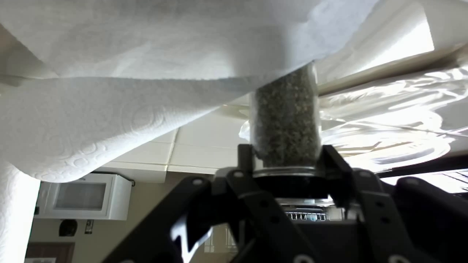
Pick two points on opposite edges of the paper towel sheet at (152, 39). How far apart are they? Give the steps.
Actual span ≈ 16.6 cm
Endpoints: (18, 39), (347, 39)
Apparent span = 347 − 18 = 329 px
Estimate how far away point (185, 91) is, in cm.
13.1
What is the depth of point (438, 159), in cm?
42.4
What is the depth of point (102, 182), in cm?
177.6
